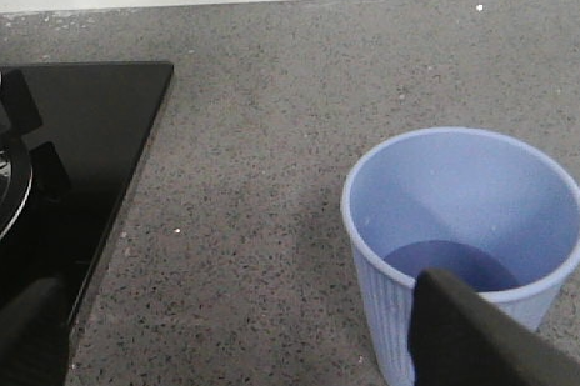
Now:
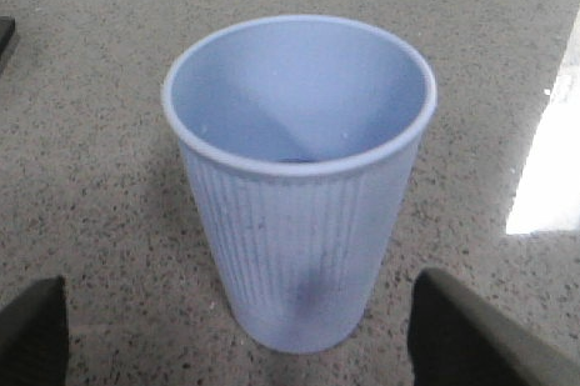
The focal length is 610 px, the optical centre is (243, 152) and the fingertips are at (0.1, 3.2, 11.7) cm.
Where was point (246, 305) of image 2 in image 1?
[395, 370]
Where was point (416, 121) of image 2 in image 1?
[570, 258]
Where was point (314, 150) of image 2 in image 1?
[462, 237]
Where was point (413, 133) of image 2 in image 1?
[566, 271]
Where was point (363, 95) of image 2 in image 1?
[514, 202]
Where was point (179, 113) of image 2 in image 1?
[352, 211]
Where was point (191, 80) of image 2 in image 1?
[365, 181]
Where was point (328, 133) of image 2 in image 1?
[477, 225]
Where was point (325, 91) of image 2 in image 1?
[478, 192]
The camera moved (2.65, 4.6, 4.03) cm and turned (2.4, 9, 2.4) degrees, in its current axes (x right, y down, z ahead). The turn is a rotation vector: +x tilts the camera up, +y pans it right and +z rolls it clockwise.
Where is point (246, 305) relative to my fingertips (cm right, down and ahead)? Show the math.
Same point in image 1: (395, 370)
Lens distortion: small
With the camera's turn undone = (395, 370) rotated by (-2.4, -9, -2.4) degrees = (307, 388)
Shift in y = 388 − 305 = 83 px
Pixels from centre = 388 − 152 = 236 px
Depth = (focal length × move down − pixels from centre × move ahead) ÷ shift = (610 × 4.6 − 236 × 4.03) ÷ 83 = (2806 − 951.08) ÷ 83 = 1854.92 ÷ 83 = 22.3 cm
Right of the camera = (x − centre x) × depth ÷ focal length = (246 − 243) × 22.3 ÷ 610 = 0.1 cm
Down from the camera = (y − centre y) × depth ÷ focal length = (305 − 152) × 22.3 ÷ 610 = 5.6 cm
From the fingertips = (right, down, depth) − fingertips = (0.1, 5.6, 22.3) − (0.1, 3.2, 11.7) = (0.0, 2.4, 10.6) cm
Would closing now pinch that exact spot? no
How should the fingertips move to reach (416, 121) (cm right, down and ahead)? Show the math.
Same point in image 1: (570, 258)
Lens distortion: small
With the camera's turn undone = (570, 258) rotated by (-2.4, -9, -2.4) degrees = (462, 265)
Shift in y = 265 − 121 = 144 px
Pixels from centre = 265 − 152 = 113 px
Depth = (focal length × move down − pixels from centre × move ahead) ÷ shift = (610 × 4.6 − 113 × 4.03) ÷ 144 = (2806 − 455.39) ÷ 144 = 2350.61 ÷ 144 = 16.3 cm
Right of the camera = (x − centre x) × depth ÷ focal length = (416 − 243) × 16.3 ÷ 610 = 4.6 cm
Down from the camera = (y − centre y) × depth ÷ focal length = (121 − 152) × 16.3 ÷ 610 = -0.8 cm
From the fingertips = (right, down, depth) − fingertips = (4.6, -0.8, 16.3) − (0.1, 3.2, 11.7) = (4.5, -4.0, 4.6) cm
Would closing now pinch that exact spot? no
